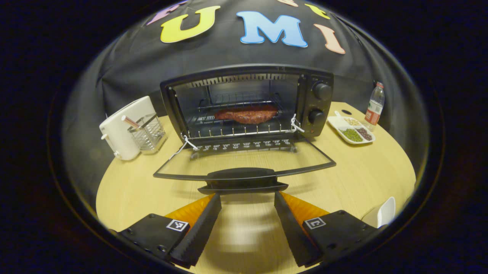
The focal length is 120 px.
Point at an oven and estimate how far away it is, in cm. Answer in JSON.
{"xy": [231, 150], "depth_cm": 28.3}
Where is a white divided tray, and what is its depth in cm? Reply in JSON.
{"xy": [337, 122], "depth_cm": 32.9}
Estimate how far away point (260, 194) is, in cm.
19.0
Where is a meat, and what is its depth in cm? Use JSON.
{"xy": [256, 114], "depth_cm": 34.0}
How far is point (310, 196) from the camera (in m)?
0.171
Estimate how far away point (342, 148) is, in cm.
25.4
